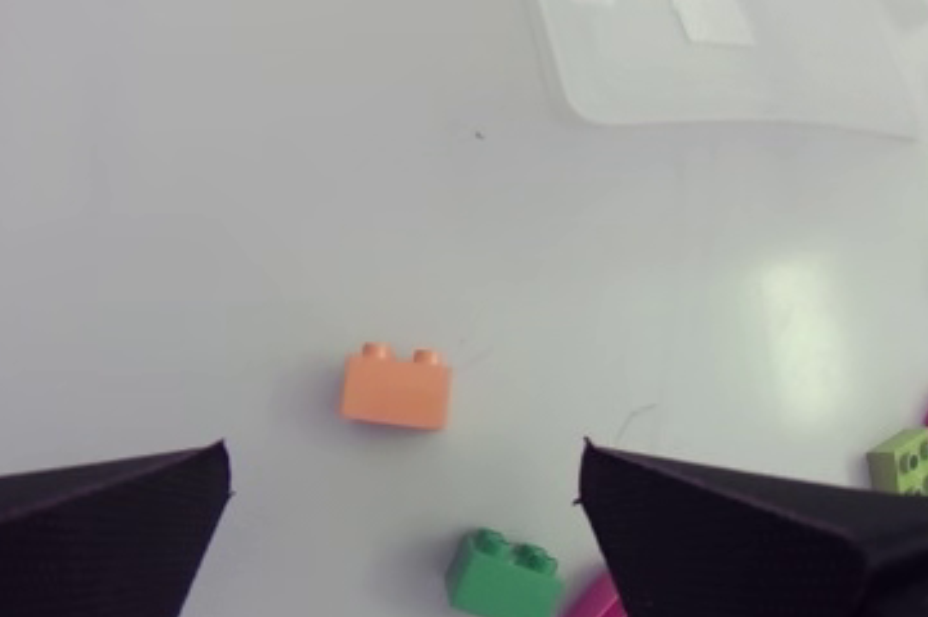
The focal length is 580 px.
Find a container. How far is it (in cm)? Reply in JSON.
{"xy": [736, 19], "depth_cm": 22.9}
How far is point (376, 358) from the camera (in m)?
0.171
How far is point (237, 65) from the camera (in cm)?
22.6
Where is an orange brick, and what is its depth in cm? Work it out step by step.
Location: (399, 392)
Edge pixels: (343, 380), (448, 392)
Span in pixels = √((448 − 343)² + (392 − 380)²) = 106 px
True span ≈ 3.1 cm
Depth = focal length × true span / span in pixels = 580 × 3.1 / 106 = 17.0 cm
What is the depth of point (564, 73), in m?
0.222
